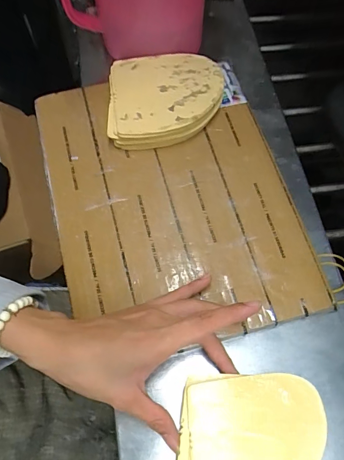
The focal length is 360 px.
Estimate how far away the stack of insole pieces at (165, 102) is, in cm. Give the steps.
Edge pixels: (109, 98), (223, 98)
Physical size ≈ 12.9 cm
Size in the image = 223 - 109 = 114 px
Distance = focal length * physical size / size in the image = 360 * 12.9 / 114 = 40.7 cm
